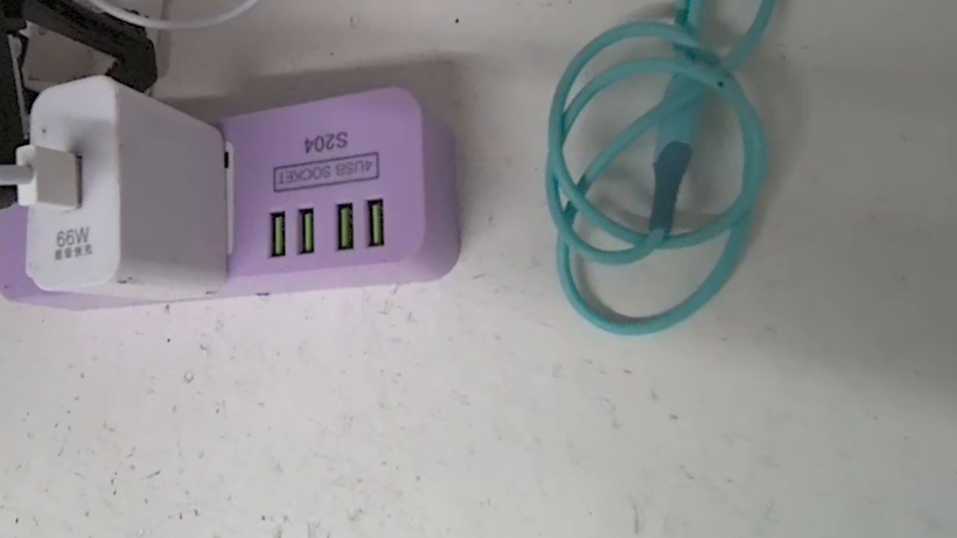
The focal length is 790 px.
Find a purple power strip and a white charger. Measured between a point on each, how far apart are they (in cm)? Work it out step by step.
Purple power strip: pixel (340, 170), depth ≈ 22.7 cm
White charger: pixel (138, 243), depth ≈ 20.1 cm
Gap across the image ≈ 5.4 cm
Depth gap = 22.7 − 20.1 = 2.6 cm
Straight-line distance = √(gap across the image² + depth gap²) = √(5.4² + 2.6²) = 6.0 cm
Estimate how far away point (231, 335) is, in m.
0.27
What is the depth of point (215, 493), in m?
0.26
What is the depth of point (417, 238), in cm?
21.5
